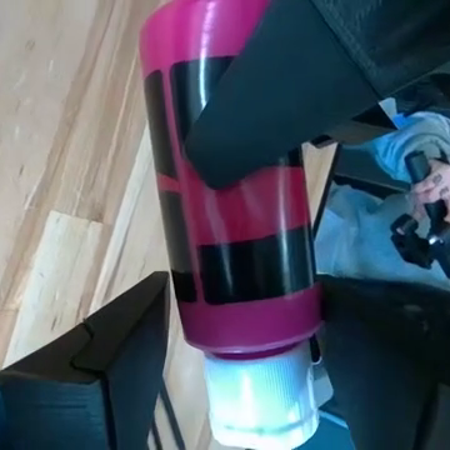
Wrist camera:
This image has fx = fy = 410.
depth from camera for the white cap @ (264,400)
Use millimetres.
=> Approximately 93 millimetres
how far to strafe and how far to raise or lower to aim at the white cap @ (264,400)
Use millimetres.
=> 3 millimetres to the right and 14 millimetres down
